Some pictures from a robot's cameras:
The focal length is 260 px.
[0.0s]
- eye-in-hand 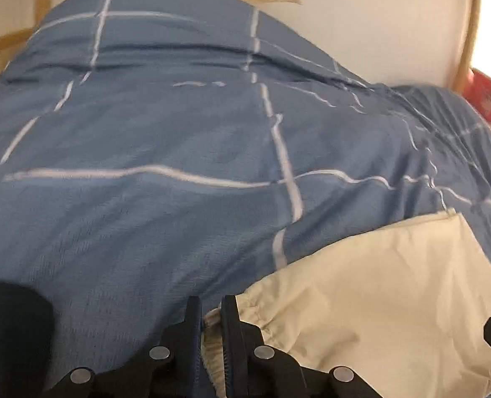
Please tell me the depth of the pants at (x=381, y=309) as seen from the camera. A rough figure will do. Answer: 16 cm
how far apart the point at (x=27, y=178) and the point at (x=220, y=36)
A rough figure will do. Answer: 49 cm
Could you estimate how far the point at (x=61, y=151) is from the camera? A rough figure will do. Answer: 21 cm
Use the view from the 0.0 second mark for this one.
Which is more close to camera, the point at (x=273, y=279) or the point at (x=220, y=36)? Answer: the point at (x=273, y=279)
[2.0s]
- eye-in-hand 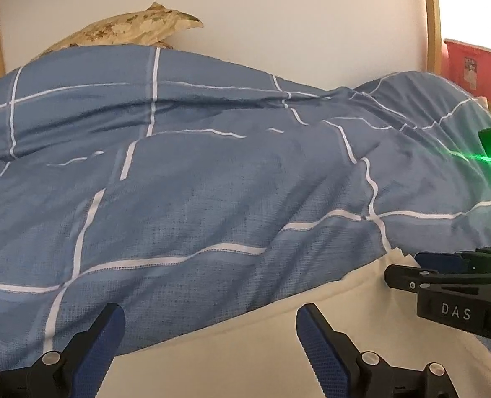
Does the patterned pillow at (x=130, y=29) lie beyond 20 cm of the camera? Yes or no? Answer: yes
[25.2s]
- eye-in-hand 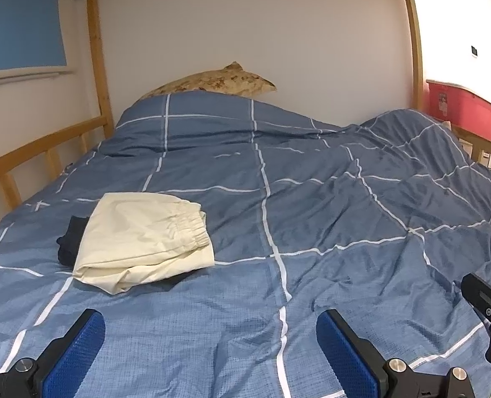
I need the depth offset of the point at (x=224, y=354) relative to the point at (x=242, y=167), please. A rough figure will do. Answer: -52 cm
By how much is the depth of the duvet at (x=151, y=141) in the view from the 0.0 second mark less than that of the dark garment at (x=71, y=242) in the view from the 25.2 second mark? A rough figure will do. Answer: 11 cm
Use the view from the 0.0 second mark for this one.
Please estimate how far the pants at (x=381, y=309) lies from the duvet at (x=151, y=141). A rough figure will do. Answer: 25 cm
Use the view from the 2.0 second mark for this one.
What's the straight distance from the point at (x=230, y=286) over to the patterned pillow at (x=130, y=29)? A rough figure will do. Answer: 62 cm
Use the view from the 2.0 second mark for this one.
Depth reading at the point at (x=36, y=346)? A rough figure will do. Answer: 12 cm
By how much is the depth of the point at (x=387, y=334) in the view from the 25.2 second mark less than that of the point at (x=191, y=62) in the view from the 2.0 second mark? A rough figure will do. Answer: 32 cm
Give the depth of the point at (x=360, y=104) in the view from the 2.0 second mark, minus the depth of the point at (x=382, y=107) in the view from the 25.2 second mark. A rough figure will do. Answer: -66 cm
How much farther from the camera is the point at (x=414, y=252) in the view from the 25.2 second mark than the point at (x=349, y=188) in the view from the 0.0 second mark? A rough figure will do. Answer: 13 cm
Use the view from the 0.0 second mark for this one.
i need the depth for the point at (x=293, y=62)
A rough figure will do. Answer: 59 cm
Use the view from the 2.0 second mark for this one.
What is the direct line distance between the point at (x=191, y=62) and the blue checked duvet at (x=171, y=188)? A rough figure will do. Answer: 45 cm
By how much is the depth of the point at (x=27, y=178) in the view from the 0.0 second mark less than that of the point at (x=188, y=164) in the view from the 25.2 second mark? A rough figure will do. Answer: 61 cm
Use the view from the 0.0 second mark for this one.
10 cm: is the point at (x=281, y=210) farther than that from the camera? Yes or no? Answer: yes
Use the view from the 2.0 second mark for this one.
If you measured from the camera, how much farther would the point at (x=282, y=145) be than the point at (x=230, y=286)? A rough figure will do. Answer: 13 cm
